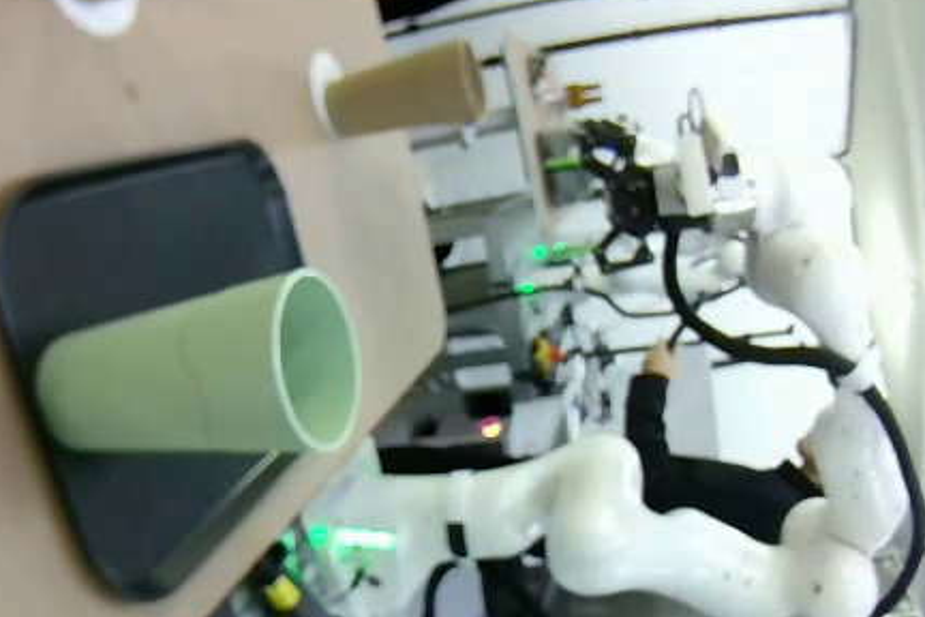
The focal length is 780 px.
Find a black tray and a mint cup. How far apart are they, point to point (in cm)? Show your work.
Black tray: at (97, 245), depth ≈ 45.3 cm
Mint cup: at (245, 367), depth ≈ 33.0 cm
Difference across the image ≈ 13.7 cm
Depth difference = 45.3 - 33.0 = 12.3 cm
Total distance = √(difference across the image² + depth difference²) = √(13.7² + 12.3²) = 18.4 cm
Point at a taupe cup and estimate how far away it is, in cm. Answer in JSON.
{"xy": [431, 88], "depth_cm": 71.1}
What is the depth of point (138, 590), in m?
0.445
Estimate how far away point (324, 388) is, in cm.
40.2
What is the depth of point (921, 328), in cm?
346.7
